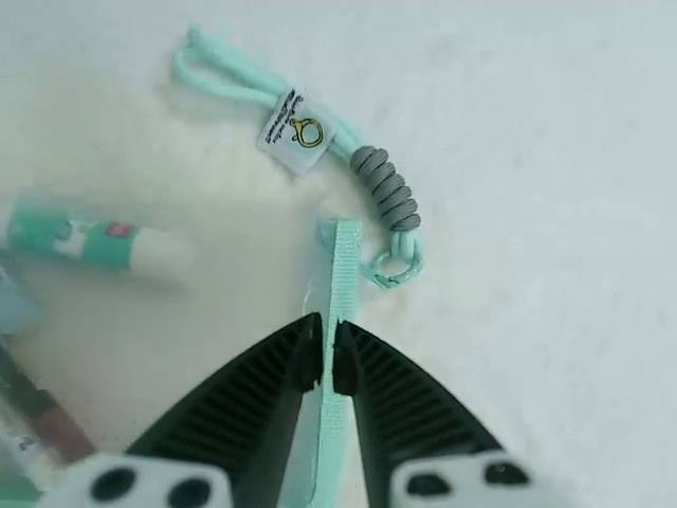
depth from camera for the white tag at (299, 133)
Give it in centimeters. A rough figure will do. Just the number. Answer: 22
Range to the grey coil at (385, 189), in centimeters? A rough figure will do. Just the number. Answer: 21
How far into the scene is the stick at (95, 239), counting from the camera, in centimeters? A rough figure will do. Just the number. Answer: 20
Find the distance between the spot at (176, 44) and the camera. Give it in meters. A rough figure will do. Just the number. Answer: 0.22
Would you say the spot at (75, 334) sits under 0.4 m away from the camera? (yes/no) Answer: Yes.
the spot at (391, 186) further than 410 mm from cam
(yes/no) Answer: No.
